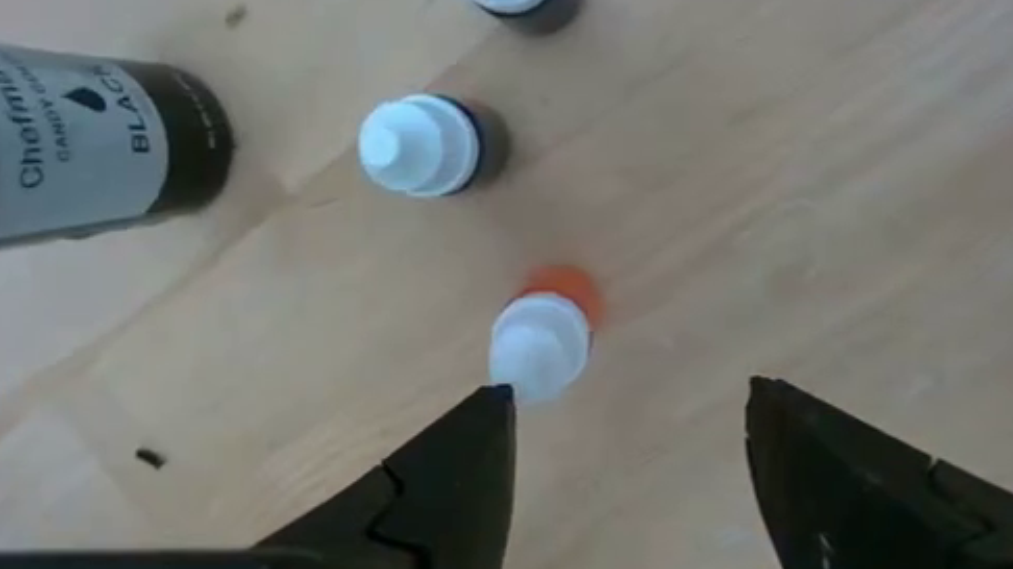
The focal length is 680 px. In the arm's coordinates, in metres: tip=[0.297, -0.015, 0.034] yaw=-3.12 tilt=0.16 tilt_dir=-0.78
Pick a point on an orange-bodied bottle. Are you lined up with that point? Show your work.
Orange-bodied bottle: at (540, 340)
Spot straight below the gripper: (629, 322)
Gap right in the image ~ -0.014 m
Gap up in the image ~ 0.008 m (measured in the arm's xy plane; from this camera angle, the point appears below the landing spot)
Image right, in the arm's axes = (cos(yaw), sin(yaw)) = (cos(-3.12), sin(-3.12)) = (-1.000, -0.022)
Image up, in the arm's axes = (-sin(yaw), cos(yaw)) = (0.022, -1.000)
Move = gap right * image right + gap up * image up = -0.014 * (-1.000, -0.022) + 0.008 * (0.022, -1.000) = (0.014, -0.008) m
Target = tip + move = (0.297, -0.015) + (0.014, -0.008) = (0.311, -0.023) m
Length of the move = sqrt(0.014**2 + (-0.008)**2) = 0.016 m
Lined up (within 0.02 m)? 0.016 < 0.02, so yes
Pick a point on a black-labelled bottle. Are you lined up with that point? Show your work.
Black-labelled bottle: at (44, 136)
Spot straight below the gripper: (629, 322)
Gap right in the image ~ -0.092 m
Gap up in the image ~ 0.042 m
Image right, in the arm's axes = (cos(yaw), sin(yaw)) = (cos(-3.12), sin(-3.12)) = (-1.000, -0.022)
Image up, in the arm's axes = (-sin(yaw), cos(yaw)) = (0.022, -1.000)
Move = gap right * image right + gap up * image up = -0.092 * (-1.000, -0.022) + 0.042 * (0.022, -1.000) = (0.093, -0.040) m
Target = tip + move = (0.297, -0.015) + (0.093, -0.040) = (0.390, -0.055) m
Length of the move = sqrt(0.093**2 + (-0.040)**2) = 0.101 m
Lined up (within 0.02 m)? 0.101 >= 0.02, so no
